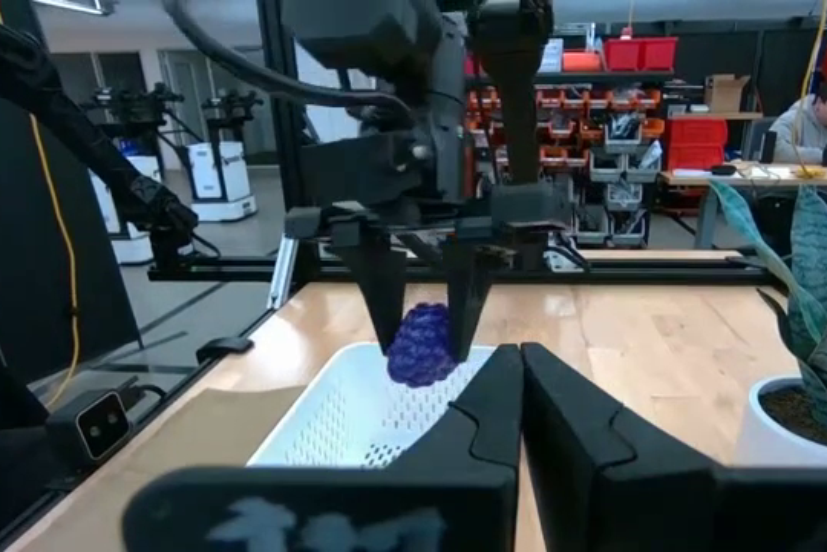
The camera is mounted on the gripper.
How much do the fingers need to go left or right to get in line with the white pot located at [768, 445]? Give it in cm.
right by 18.4

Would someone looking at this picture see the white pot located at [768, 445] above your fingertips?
no

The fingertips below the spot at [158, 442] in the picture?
no

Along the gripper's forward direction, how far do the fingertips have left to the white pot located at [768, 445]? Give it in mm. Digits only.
164

